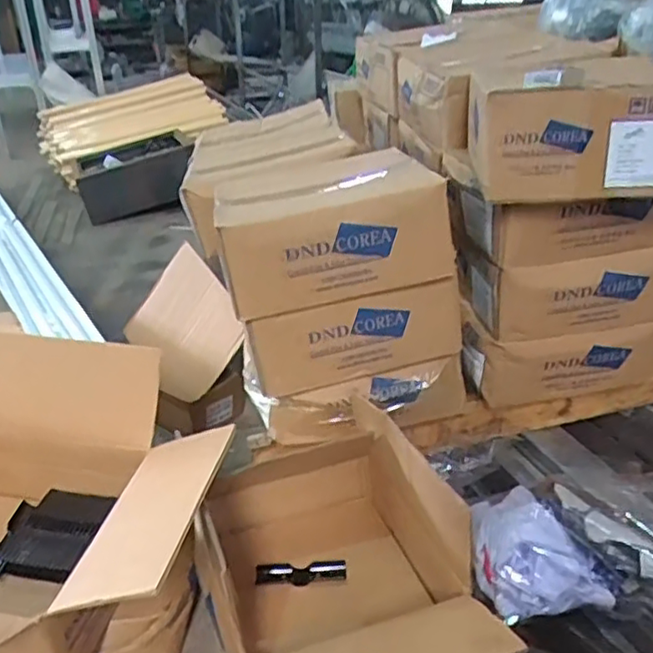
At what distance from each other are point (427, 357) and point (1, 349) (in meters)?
0.61

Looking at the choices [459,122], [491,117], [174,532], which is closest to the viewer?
[174,532]

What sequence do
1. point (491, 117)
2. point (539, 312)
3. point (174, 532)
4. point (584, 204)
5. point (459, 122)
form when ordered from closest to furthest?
point (174, 532) < point (491, 117) < point (584, 204) < point (539, 312) < point (459, 122)

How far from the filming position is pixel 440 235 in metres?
0.88

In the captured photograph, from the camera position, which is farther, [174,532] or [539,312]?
[539,312]

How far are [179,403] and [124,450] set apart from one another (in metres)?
0.36

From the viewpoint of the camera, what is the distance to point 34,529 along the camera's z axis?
35.58 inches

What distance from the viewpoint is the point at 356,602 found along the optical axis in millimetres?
909

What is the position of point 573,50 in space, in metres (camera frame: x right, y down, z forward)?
(0.433, -0.484, 1.156)

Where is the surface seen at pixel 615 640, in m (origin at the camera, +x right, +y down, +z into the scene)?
(0.373, 0.406, 0.852)

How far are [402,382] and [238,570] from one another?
1.192ft

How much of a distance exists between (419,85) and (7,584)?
1.02m

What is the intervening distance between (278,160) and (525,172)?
47.1cm

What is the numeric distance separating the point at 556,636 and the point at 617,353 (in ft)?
1.49

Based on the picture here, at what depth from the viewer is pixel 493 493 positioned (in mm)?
1072

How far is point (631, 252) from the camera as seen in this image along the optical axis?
3.262 ft

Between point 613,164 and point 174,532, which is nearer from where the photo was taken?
point 174,532

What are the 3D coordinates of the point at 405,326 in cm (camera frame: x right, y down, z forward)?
(11.5, -0.1, 95.7)

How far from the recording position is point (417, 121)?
4.063 feet

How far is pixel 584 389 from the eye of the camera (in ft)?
3.66

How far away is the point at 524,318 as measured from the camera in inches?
39.15

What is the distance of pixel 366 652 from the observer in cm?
70.0

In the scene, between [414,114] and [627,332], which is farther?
[414,114]
